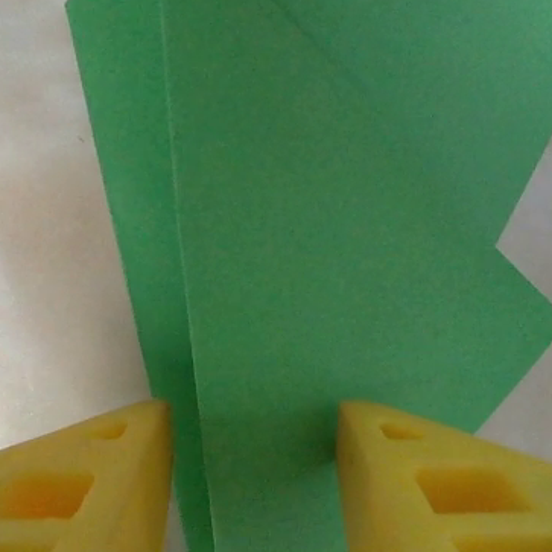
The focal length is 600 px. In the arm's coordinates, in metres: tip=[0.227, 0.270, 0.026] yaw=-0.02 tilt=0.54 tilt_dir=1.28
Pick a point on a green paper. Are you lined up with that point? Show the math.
Green paper: pixel (111, 9)
Going straight down, the gripper lands at: (250, 417)
Offset right in the picture ~ -0.024 m
Offset up in the picture ~ 0.072 m
Picture right, in the arm's axes = (cos(yaw), sin(yaw)) = (cos(-0.02), sin(-0.02)) = (1.000, -0.020)
Picture up, in the arm's axes = (-sin(yaw), cos(yaw)) = (0.020, 1.000)
Move = offset right * picture right + offset up * picture up = -0.024 * (1.000, -0.020) + 0.072 * (0.020, 1.000) = (-0.023, 0.072) m
New position = tip + move = (0.227, 0.270) + (-0.023, 0.072) = (0.204, 0.342) m
Distance to move = sqrt((-0.023)**2 + 0.072**2) = 0.076 m
Lined up (within 0.02 m)? 0.076 >= 0.02, so no
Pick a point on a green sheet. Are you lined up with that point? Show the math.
Green sheet: pixel (365, 40)
Going straight down, the gripper lands at: (250, 417)
Offset right in the picture ~ 0.025 m
Offset up in the picture ~ 0.069 m
Picture right, in the arm's axes = (cos(yaw), sin(yaw)) = (cos(-0.02), sin(-0.02)) = (1.000, -0.020)
Picture up, in the arm's axes = (-sin(yaw), cos(yaw)) = (0.020, 1.000)
Move = offset right * picture right + offset up * picture up = 0.025 * (1.000, -0.020) + 0.069 * (0.020, 1.000) = (0.026, 0.069) m
New position = tip + move = (0.227, 0.270) + (0.026, 0.069) = (0.253, 0.339) m
Distance to move = sqrt(0.026**2 + 0.069**2) = 0.074 m
Lined up (within 0.02 m)? 0.074 >= 0.02, so no
